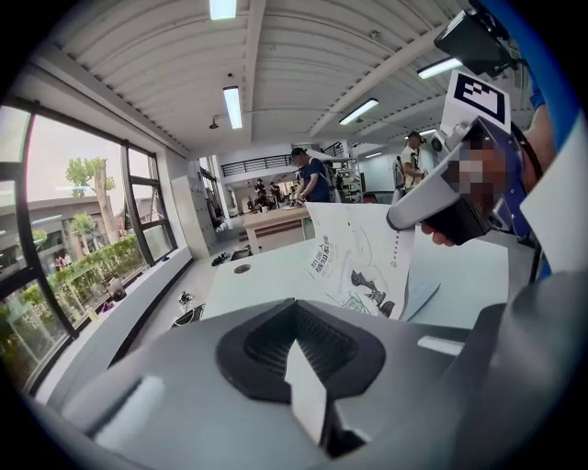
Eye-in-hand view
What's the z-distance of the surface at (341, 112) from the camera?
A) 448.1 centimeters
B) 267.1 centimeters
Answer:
B
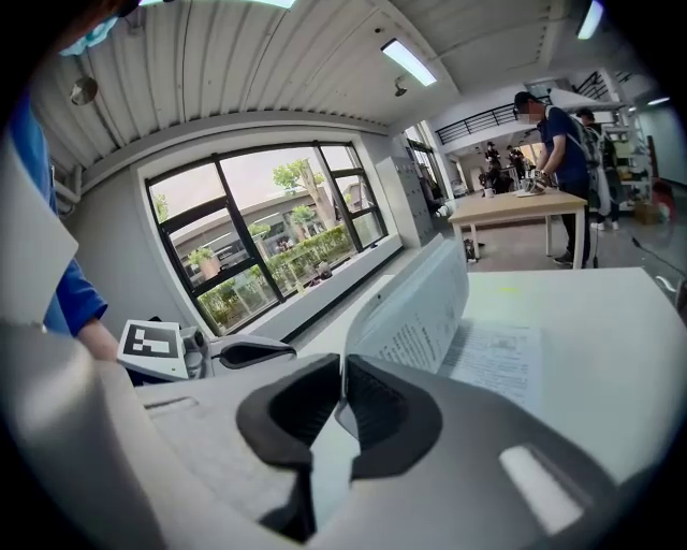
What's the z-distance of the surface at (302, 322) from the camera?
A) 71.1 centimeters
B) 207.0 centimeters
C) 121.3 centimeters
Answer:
B
